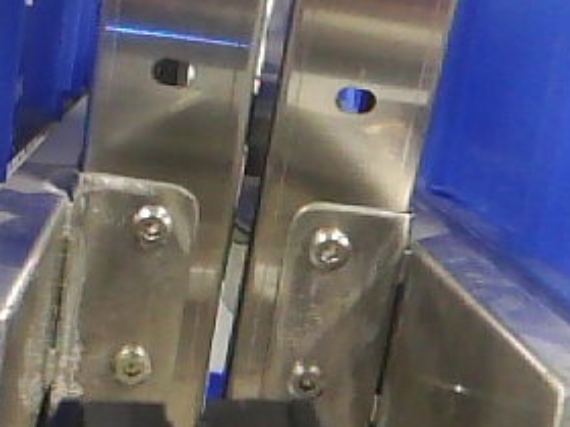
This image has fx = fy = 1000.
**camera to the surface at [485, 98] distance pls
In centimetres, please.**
49 cm.

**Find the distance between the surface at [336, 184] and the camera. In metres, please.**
0.33 m.

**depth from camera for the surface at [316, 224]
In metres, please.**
0.33 m.

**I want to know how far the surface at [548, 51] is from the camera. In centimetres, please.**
40 cm.

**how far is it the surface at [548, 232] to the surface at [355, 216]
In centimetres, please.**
8 cm.

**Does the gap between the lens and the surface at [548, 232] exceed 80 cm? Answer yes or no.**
No.

